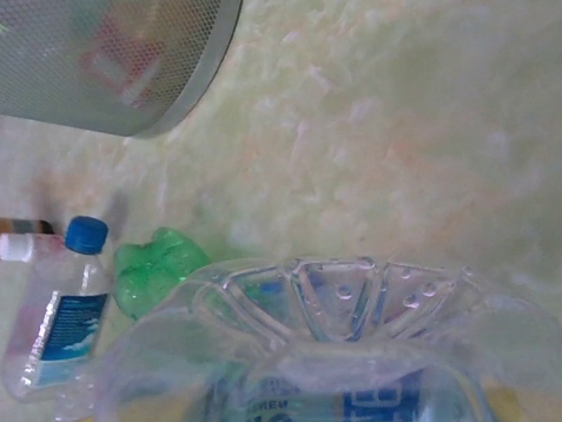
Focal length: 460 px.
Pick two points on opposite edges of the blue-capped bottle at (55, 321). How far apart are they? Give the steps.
Physical span ≈ 13.4 cm
Opposite edges: (52, 396), (59, 247)
Apparent span = √((59 - 52)² + (396 - 247)²) = 149 px
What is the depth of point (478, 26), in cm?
21.6
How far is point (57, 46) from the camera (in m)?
0.257
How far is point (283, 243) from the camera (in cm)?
28.0
